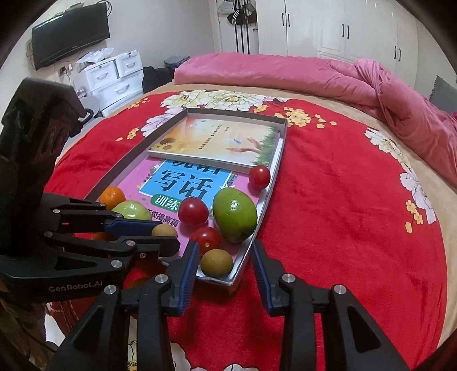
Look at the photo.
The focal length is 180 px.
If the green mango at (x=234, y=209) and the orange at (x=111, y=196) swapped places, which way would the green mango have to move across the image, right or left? left
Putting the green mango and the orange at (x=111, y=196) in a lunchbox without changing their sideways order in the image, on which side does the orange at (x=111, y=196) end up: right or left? left
